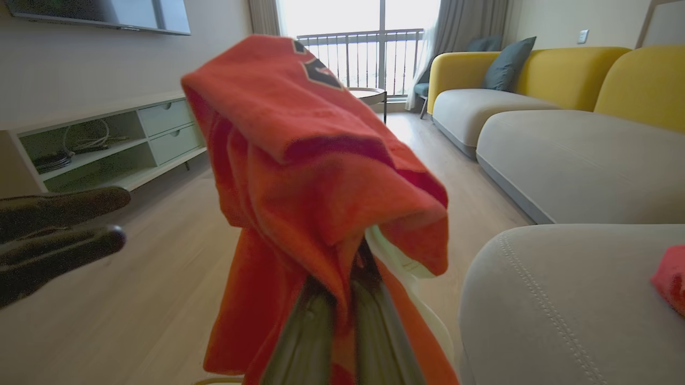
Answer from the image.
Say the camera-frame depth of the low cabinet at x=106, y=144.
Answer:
4.0 ft
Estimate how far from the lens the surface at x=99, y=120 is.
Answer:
4.1 ft
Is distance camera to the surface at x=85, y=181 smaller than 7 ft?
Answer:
Yes
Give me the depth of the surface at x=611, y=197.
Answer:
2.1 ft
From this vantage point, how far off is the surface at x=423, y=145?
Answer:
6.6 ft
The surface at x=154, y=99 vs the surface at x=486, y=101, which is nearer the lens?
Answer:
The surface at x=154, y=99
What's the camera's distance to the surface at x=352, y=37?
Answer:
10.4 ft
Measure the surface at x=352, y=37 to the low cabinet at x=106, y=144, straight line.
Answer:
9.3 ft
